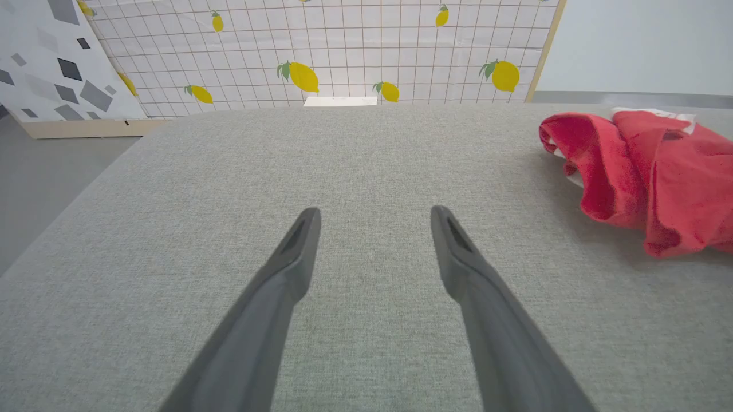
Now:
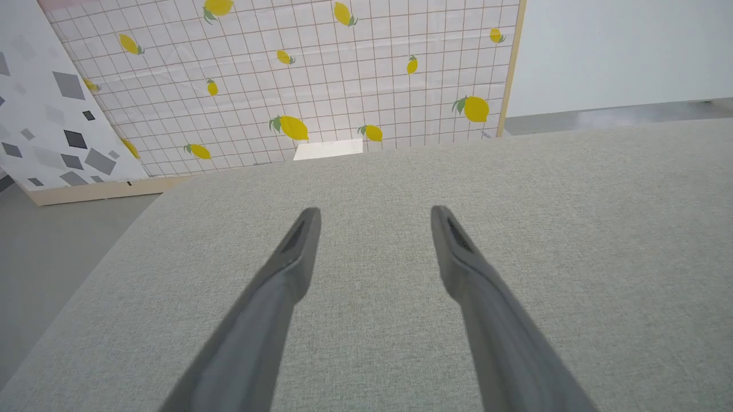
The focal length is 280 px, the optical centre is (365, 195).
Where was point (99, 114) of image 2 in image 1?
[95, 42]
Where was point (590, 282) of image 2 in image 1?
[654, 280]
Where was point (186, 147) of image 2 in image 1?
[187, 89]
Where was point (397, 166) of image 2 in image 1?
[422, 122]
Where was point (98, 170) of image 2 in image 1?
[94, 106]
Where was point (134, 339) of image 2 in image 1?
[99, 289]
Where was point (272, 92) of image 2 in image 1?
[283, 34]
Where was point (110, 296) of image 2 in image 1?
[79, 237]
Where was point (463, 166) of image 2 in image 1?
[500, 129]
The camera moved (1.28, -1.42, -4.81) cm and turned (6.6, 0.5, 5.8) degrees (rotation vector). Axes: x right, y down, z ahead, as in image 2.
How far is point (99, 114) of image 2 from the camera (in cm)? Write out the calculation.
Match in image 1: (95, 42)
Lens distortion: too large to triangulate
Depth ≈ 85.5 cm
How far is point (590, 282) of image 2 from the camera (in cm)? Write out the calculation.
Match in image 1: (654, 280)
Lens distortion: too large to triangulate
Depth ≈ 21.4 cm
